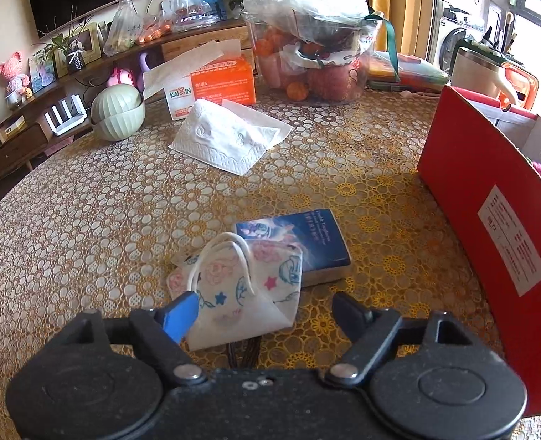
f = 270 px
### Tell me the distance between point 325,103 and point 313,31. [centimeters]
11.6 centimeters

### Can you tell how far point 433,151 is from the camera, in centimeters?
22.0 centimeters

### I want to know how far point 432,85 is from the camera. [centimeters]
39.7 centimeters

### Say the depth of point 353,228. [centimeters]
21.6 centimeters

### Point 325,103 is how far from the camera, in centimeters?
37.1 centimeters

### How far apart are point 353,228 and point 81,45 in real space, point to point, in centimeters?
179.4 centimeters

### Say the depth of point 313,31. [centimeters]
28.4 centimeters

### What distance separates point 81,45 from the camera, in centimeters?
102.0 centimeters

